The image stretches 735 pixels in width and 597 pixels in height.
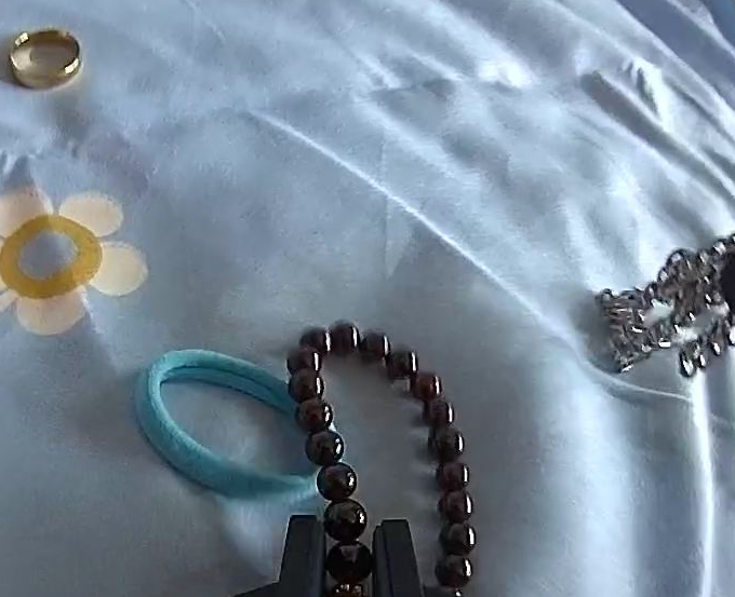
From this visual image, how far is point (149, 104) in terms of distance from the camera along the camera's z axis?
18.4cm

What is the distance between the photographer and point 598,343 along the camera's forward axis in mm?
191

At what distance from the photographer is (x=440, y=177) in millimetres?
208

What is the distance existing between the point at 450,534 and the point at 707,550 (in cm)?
8.1

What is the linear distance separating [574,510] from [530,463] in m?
0.02

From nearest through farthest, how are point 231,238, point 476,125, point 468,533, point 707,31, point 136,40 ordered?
point 468,533, point 231,238, point 136,40, point 476,125, point 707,31

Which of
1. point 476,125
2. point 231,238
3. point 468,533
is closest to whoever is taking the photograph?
point 468,533

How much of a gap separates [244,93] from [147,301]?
0.276 ft

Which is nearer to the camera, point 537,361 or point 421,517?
point 421,517

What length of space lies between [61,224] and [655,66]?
0.988ft

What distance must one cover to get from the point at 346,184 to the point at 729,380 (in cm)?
14.8

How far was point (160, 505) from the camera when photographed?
0.12m

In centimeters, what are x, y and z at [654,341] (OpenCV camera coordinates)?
(8.8, 1.2, 19.0)

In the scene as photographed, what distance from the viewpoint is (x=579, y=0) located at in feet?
1.15

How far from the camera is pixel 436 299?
175 mm

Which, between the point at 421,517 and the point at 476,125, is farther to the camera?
the point at 476,125

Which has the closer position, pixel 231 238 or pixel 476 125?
pixel 231 238

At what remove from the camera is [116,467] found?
4.71 inches

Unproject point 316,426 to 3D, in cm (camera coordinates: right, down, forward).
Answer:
(-1.1, 2.7, 13.7)

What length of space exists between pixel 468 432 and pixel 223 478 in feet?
0.20

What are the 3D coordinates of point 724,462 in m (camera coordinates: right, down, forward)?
(0.114, 0.049, 0.185)

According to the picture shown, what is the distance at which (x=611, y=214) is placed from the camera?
234mm

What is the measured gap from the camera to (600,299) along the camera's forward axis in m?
0.20
